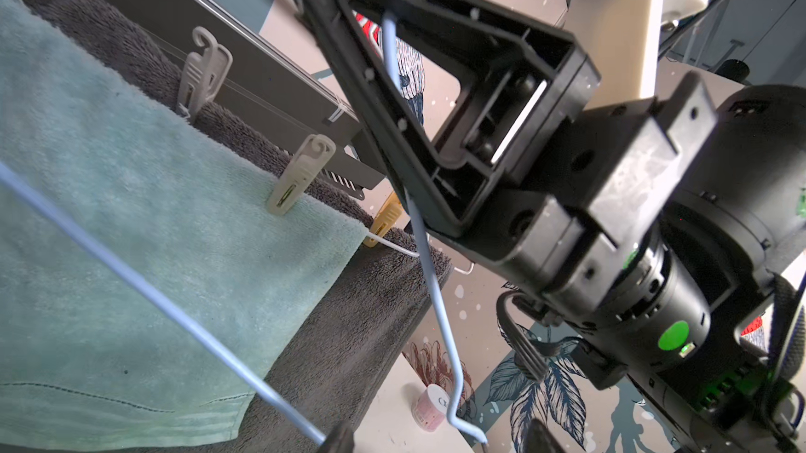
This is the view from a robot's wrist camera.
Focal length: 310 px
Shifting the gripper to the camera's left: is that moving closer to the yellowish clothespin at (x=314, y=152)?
Yes.
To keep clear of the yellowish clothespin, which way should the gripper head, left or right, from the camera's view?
Right.
